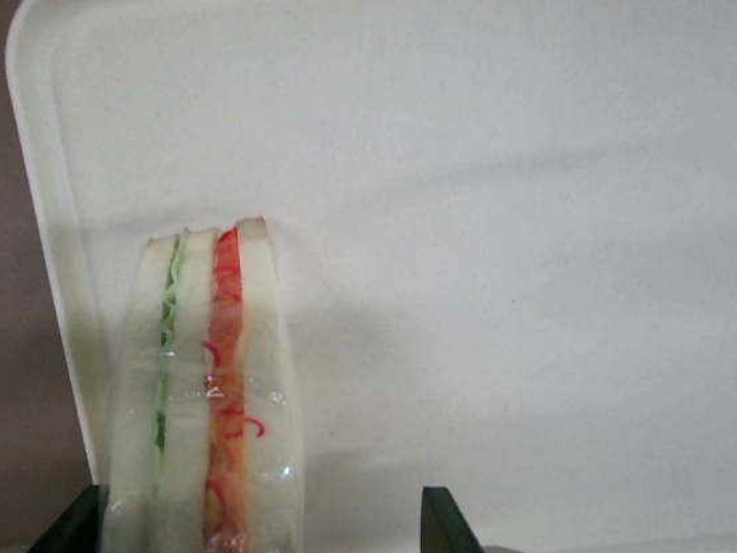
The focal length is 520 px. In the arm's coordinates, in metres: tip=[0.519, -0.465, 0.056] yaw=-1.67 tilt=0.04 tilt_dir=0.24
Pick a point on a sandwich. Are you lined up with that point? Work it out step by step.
Sandwich: pixel (205, 442)
Where the gripper would land: (273, 494)
Gap right in the image ≈ -0.017 m
Gap up in the image ≈ 0.022 m
Image right, in the arm's axes = (cos(yaw), sin(yaw)) = (cos(-1.67), sin(-1.67)) = (-0.099, -0.995)
Image up, in the arm's axes = (-sin(yaw), cos(yaw)) = (0.995, -0.099)
Move = gap right × image right + gap up × image up = -0.017 × (-0.099, -0.995) + 0.022 × (0.995, -0.099) = (0.024, 0.015) m
Goal = tip + move = (0.519, -0.465) + (0.024, 0.015) = (0.543, -0.450) m
Length of the move = √(0.024² + 0.015²) = 0.028 m
Lined up (within 0.02 m)? 0.028 ≥ 0.02, so no
